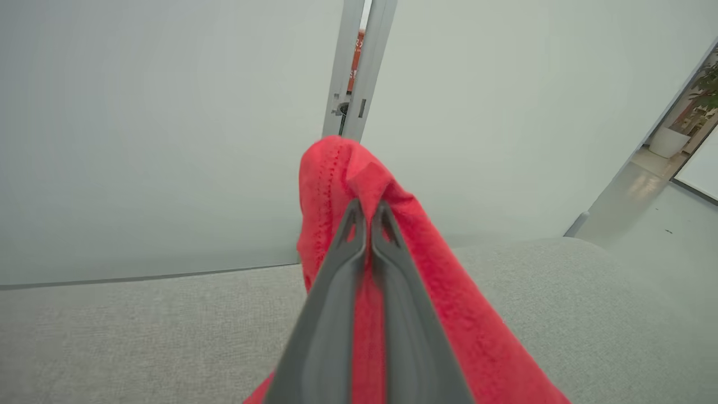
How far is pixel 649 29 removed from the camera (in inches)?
23.33

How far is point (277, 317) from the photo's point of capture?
274 mm

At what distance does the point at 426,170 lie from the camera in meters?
0.629

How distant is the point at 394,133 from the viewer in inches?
21.92

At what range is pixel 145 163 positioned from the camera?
442mm

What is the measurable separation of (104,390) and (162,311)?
7.4 centimetres

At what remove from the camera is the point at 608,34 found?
1.876 feet

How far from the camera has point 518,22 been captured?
502 millimetres

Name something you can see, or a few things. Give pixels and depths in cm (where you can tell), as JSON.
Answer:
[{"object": "garment", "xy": [341, 168]}, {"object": "grey vertical post", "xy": [361, 61], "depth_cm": 46.5}]

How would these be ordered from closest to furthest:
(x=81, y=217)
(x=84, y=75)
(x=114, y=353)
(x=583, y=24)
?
(x=114, y=353), (x=84, y=75), (x=81, y=217), (x=583, y=24)

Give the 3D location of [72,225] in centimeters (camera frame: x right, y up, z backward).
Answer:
(-50.4, -5.8, -45.3)

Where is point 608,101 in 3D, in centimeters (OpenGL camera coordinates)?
(64.3, 23.6, -68.3)

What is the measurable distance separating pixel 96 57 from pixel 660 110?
1316 mm

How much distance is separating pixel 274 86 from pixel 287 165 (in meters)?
0.144

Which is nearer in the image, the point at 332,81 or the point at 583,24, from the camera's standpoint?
the point at 332,81

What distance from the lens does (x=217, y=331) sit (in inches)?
9.69

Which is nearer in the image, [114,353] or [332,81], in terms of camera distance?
[114,353]
